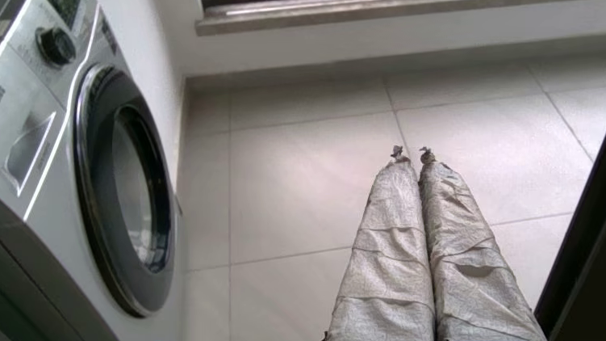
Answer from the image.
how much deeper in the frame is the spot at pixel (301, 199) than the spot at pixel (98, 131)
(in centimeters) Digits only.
75.9
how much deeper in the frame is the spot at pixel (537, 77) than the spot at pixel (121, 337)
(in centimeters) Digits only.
105.9
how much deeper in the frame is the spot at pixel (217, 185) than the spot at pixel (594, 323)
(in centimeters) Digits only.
132.2
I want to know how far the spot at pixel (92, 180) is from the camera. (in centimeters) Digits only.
87.2
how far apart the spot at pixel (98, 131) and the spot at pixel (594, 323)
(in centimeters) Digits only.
78.8
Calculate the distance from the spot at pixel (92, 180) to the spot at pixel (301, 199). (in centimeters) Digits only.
87.6
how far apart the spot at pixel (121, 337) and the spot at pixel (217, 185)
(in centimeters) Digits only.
87.3
